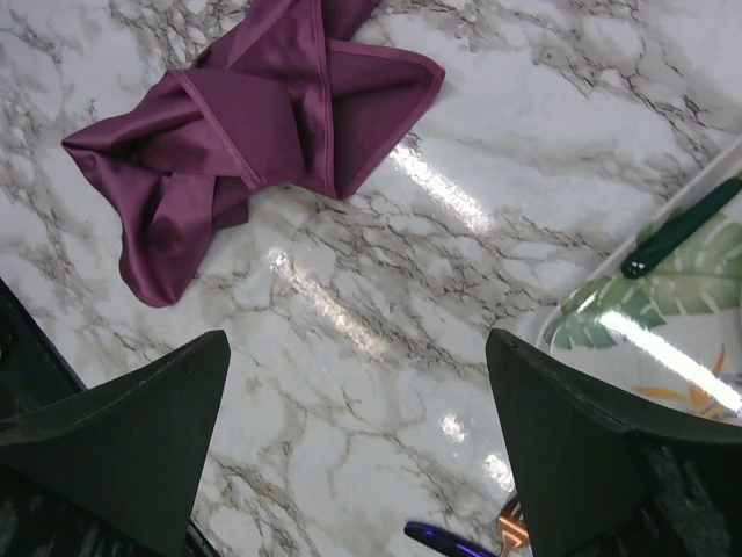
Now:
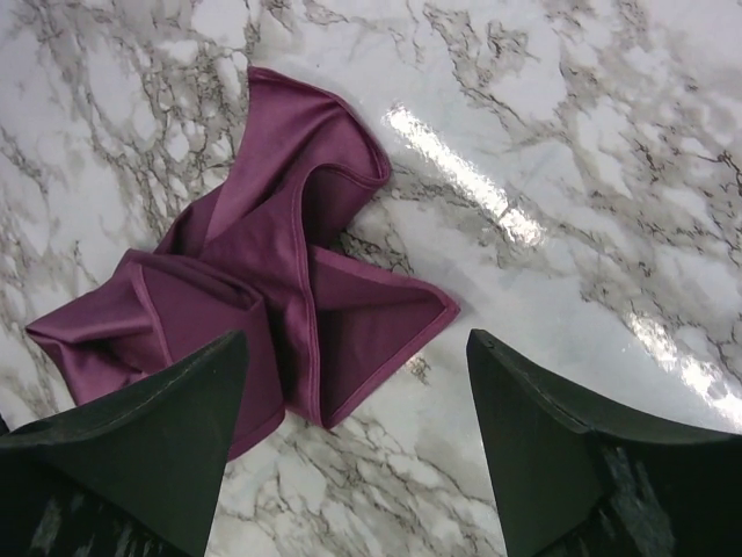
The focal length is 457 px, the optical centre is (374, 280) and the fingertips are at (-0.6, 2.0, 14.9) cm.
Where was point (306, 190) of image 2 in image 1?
out of view
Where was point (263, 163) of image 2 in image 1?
out of view
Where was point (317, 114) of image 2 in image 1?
out of view
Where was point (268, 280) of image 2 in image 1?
[288, 75]
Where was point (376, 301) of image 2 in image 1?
[379, 80]
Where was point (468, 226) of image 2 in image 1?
[447, 26]
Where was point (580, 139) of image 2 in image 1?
out of view
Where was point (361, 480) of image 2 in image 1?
[366, 245]
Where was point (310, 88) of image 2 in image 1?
out of view
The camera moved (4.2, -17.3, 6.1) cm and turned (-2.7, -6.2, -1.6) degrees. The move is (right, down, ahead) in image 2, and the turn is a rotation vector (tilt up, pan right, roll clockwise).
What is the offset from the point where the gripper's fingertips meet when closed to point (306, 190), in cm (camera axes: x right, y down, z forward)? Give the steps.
Same point in image 1: out of view, so can't triangulate
Estimated depth: about 26.1 cm
Right of the camera = (x - centre x) * depth / focal length = (306 - 374) * 26.1 / 457 = -3.9 cm
Down from the camera = (y - centre y) * depth / focal length = (190 - 280) * 26.1 / 457 = -5.1 cm
Offset = (right, down, depth) - fingertips = (-3.9, -5.1, 26.1) - (-0.6, 2.0, 14.9) = (-3.3, -7.1, 11.2) cm
Is that point where the fingertips would close? no
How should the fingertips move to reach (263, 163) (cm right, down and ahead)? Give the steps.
Same point in image 1: out of view, so can't triangulate
Estimated depth: about 30.1 cm
Right of the camera = (x - centre x) * depth / focal length = (263 - 374) * 30.1 / 457 = -7.3 cm
Down from the camera = (y - centre y) * depth / focal length = (163 - 280) * 30.1 / 457 = -7.7 cm
Offset = (right, down, depth) - fingertips = (-7.3, -7.7, 30.1) - (-0.6, 2.0, 14.9) = (-6.7, -9.7, 15.2) cm
Is that point where the fingertips would close? no
